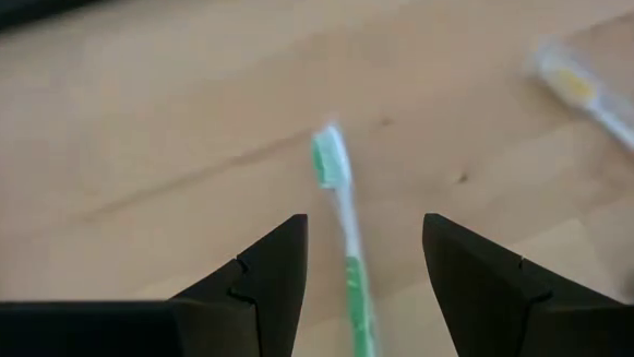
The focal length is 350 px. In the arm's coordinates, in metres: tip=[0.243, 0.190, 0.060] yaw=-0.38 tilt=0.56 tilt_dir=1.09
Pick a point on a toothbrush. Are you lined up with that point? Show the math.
Toothbrush: pixel (332, 161)
Where the gripper would land: (344, 231)
Error right in the picture ≈ -0.006 m
Error up in the picture ≈ 0.035 m
Picture right, in the arm's axes = (cos(yaw), sin(yaw)) = (cos(-0.38), sin(-0.38)) = (0.929, -0.371)
Picture up, in the arm's axes = (-sin(yaw), cos(yaw)) = (0.371, 0.929)
Move = error right × picture right + error up × picture up = -0.006 × (0.929, -0.371) + 0.035 × (0.371, 0.929) = (0.007, 0.035) m
New position = tip + move = (0.243, 0.190) + (0.007, 0.035) = (0.250, 0.225) m
Length of the move = √(0.007² + 0.035²) = 0.036 m
Lined up (within 0.02 m)? 0.036 ≥ 0.02, so no
